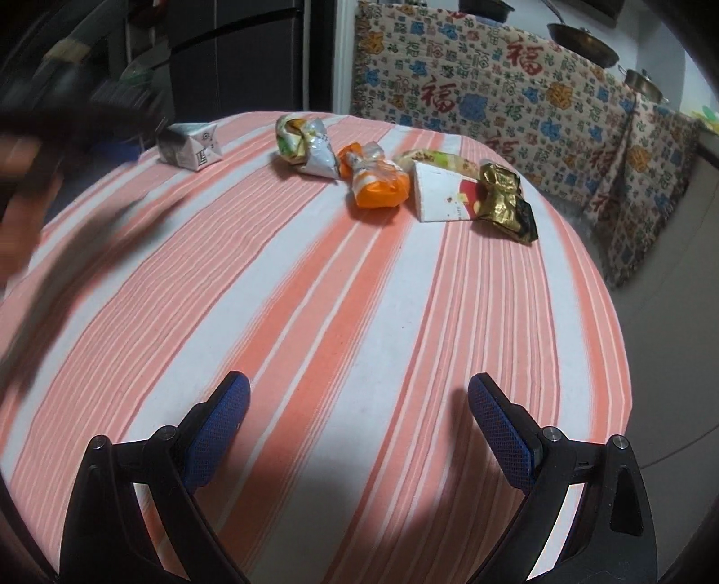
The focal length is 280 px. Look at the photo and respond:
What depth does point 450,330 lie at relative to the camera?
0.468 feet

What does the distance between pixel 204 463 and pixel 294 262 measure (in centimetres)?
12.6

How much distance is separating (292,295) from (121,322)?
0.379 feet

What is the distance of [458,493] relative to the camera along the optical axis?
0.087m

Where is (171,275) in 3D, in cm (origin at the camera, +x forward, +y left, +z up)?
(15.5, 12.3, 1.4)

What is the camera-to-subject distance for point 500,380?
12.1cm

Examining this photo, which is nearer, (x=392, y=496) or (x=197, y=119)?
(x=392, y=496)

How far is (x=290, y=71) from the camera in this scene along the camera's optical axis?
29.59 inches

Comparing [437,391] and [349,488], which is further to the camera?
[437,391]

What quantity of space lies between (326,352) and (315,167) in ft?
0.566

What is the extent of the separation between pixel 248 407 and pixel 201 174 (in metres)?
0.270

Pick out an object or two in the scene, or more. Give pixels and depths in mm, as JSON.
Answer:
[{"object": "carton", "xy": [191, 146], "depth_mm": 231}, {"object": "white paper cup", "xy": [445, 198], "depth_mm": 206}, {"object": "gold wrapper", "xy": [506, 202], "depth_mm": 189}, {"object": "orange-and-white cloth", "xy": [315, 315], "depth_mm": 143}, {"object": "green-and-silver wrapper", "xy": [306, 146], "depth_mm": 218}, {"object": "orange wrapper", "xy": [378, 180], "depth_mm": 184}]

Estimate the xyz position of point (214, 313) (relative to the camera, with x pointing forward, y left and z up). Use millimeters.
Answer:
(139, 79, -9)

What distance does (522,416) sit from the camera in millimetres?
75

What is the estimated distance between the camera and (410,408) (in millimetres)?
113

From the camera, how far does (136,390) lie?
102 millimetres

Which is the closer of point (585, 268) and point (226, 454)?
point (226, 454)

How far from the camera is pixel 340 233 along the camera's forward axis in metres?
0.190
